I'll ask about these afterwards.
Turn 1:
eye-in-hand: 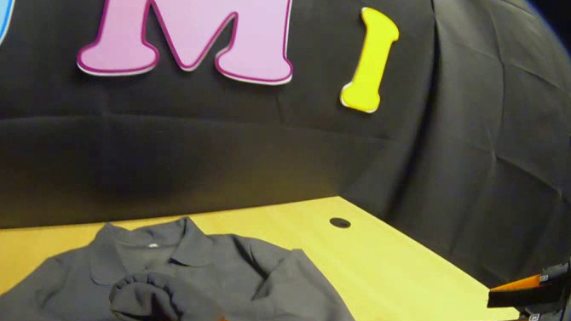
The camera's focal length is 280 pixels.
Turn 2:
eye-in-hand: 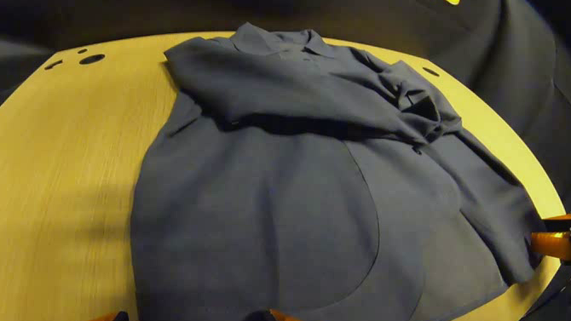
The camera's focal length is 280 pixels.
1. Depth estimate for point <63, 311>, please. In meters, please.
Approx. 0.104 m
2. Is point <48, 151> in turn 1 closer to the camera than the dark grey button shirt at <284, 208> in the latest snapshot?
No
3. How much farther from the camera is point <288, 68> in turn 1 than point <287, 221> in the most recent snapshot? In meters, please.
0.275 m
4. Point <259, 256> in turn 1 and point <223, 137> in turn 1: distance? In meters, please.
Approx. 0.242 m
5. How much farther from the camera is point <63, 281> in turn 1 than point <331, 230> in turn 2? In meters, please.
0.044 m
